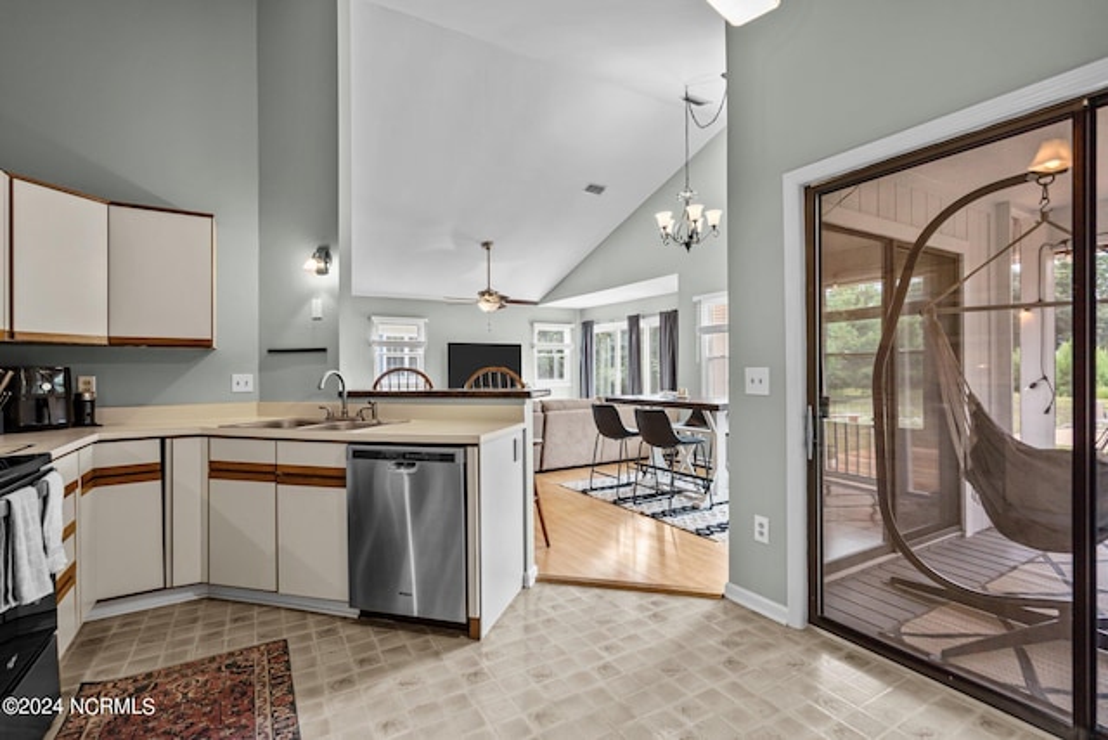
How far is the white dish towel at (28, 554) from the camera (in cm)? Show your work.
Opposite edges: (15, 491), (30, 603)
Real size ≈ 32.3 cm
Size in pixels = √((30 − 15)² + (603 − 491)²) = 113 px
Focal length ≈ 540 px
Depth = focal length × real size / size in pixels = 540 × 32.3 / 113 = 154.4 cm
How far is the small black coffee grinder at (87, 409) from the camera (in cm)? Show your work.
Opposite edges: (85, 392), (85, 427)
Real size ≈ 18.2 cm
Size in pixels = 427 − 392 = 35 px
Depth = focal length × real size / size in pixels = 540 × 18.2 / 35 = 280.8 cm
